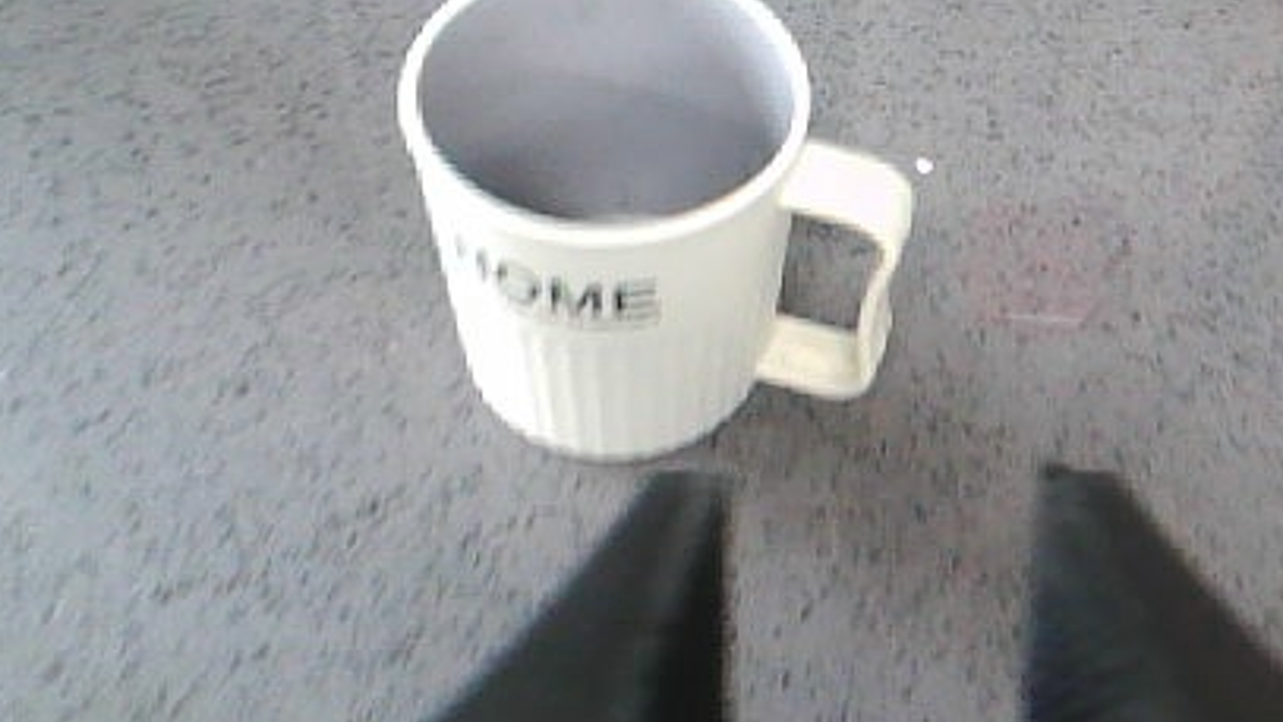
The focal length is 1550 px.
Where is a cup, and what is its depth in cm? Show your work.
Location: (619, 250)
Edge pixels: (437, 251), (826, 142)
Apparent size = √((826 - 437)² + (251 - 142)²) = 404 px
Real size ≈ 8.3 cm
Distance from the camera = focal length × real size / apparent size = 1550 × 8.3 / 404 = 31.8 cm
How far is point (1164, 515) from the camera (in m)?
0.380
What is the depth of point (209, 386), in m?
0.370
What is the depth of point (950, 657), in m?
0.352
